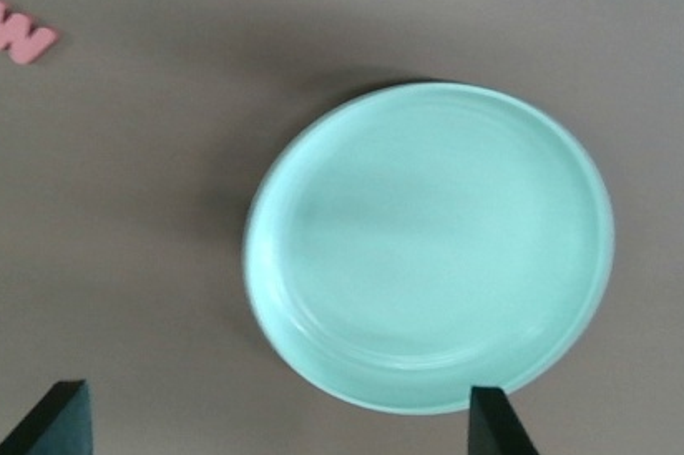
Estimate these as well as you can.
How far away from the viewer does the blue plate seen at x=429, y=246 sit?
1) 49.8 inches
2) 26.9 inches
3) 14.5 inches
3
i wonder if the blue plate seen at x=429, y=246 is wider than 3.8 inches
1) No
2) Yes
2
